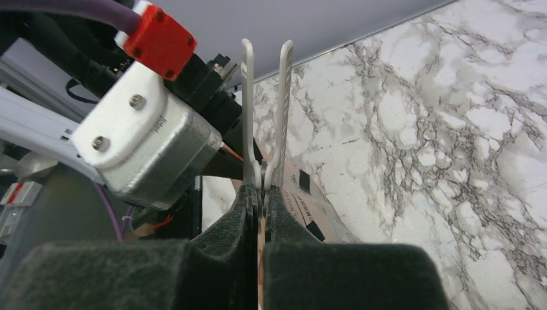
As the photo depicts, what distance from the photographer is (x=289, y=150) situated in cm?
47.8

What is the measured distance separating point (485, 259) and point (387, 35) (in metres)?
0.416

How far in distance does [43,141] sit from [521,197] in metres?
0.575

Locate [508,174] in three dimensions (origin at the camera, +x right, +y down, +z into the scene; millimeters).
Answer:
(285, 21, 338)

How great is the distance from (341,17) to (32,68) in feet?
2.105

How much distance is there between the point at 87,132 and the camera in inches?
4.19

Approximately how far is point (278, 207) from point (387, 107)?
0.401 meters

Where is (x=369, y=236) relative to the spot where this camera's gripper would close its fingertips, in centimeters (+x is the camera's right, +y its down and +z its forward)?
(12.8, 8.3, 21.1)

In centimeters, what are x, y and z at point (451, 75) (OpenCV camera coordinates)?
(27.9, -12.9, 43.8)

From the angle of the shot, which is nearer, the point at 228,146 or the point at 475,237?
the point at 228,146

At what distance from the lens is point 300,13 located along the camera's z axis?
55.6cm

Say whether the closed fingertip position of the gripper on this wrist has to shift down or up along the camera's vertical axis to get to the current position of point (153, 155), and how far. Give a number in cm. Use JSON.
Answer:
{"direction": "up", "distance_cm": 1.9}

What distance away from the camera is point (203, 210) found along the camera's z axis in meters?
0.481

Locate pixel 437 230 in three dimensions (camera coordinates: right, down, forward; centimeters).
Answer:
(19.6, 8.9, 33.5)

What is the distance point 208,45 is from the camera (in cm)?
58.4

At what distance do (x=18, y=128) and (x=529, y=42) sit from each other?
27.89 inches

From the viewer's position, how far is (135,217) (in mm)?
523

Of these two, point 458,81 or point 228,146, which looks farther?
point 458,81

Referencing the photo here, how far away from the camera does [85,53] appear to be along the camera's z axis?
0.165 metres

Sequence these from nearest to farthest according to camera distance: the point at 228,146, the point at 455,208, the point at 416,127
the point at 228,146, the point at 455,208, the point at 416,127

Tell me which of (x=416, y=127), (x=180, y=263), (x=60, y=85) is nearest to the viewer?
(x=180, y=263)

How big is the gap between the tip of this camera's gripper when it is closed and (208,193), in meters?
0.369

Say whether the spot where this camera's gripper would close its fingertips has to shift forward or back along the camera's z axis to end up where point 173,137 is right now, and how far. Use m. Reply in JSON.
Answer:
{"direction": "back", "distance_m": 0.052}

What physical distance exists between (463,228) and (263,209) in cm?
31.8

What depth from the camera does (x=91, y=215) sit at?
0.580 m

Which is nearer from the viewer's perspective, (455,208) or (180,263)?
(180,263)

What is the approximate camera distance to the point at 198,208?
0.488 m
